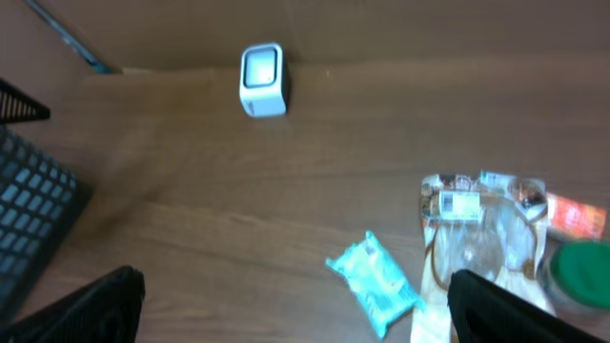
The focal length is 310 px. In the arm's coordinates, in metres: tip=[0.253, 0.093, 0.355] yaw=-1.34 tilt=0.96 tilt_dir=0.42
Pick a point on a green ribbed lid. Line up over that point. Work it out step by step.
Green ribbed lid: pixel (581, 260)
Going straight down, the gripper lands at: (375, 326)
Offset right in the picture ≈ 0.212 m
Offset up in the picture ≈ 0.056 m
Picture right, in the arm's axes = (cos(yaw), sin(yaw)) = (cos(-1.34), sin(-1.34)) = (0.229, -0.973)
Picture up, in the arm's axes = (-sin(yaw), cos(yaw)) = (0.973, 0.229)
Move = offset right · picture right + offset up · picture up = 0.212 · (0.229, -0.973) + 0.056 · (0.973, 0.229) = (0.103, -0.193) m
New position = tip + move = (0.253, 0.093) + (0.103, -0.193) = (0.356, -0.100) m
Distance to move = √(0.103² + (-0.193)²) = 0.219 m
Lined up before moving (within 0.02 m)? 0.219 ≥ 0.02, so no
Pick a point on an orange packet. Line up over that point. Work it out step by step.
Orange packet: pixel (577, 219)
Going straight down, the gripper lands at: (375, 326)
Offset right in the picture ≈ 0.251 m
Offset up in the picture ≈ 0.114 m
Picture right, in the arm's axes = (cos(yaw), sin(yaw)) = (cos(-1.34), sin(-1.34)) = (0.229, -0.973)
Picture up, in the arm's axes = (-sin(yaw), cos(yaw)) = (0.973, 0.229)
Move = offset right · picture right + offset up · picture up = 0.251 · (0.229, -0.973) + 0.114 · (0.973, 0.229) = (0.168, -0.218) m
New position = tip + move = (0.253, 0.093) + (0.168, -0.218) = (0.421, -0.125) m
Distance to move = √(0.168² + (-0.218)²) = 0.275 m
Lined up before moving (within 0.02 m)? 0.275 ≥ 0.02, so no
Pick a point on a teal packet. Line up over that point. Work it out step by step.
Teal packet: pixel (367, 267)
Going straight down, the gripper lands at: (375, 326)
Offset right in the picture ≈ -0.003 m
Offset up in the picture ≈ 0.074 m
Picture right, in the arm's axes = (cos(yaw), sin(yaw)) = (cos(-1.34), sin(-1.34)) = (0.229, -0.973)
Picture up, in the arm's axes = (-sin(yaw), cos(yaw)) = (0.973, 0.229)
Move = offset right · picture right + offset up · picture up = -0.003 · (0.229, -0.973) + 0.074 · (0.973, 0.229) = (0.071, 0.020) m
New position = tip + move = (0.253, 0.093) + (0.071, 0.020) = (0.324, 0.113) m
Distance to move = √(0.071² + 0.020²) = 0.074 m
Lined up before moving (within 0.02 m)? 0.074 ≥ 0.02, so no
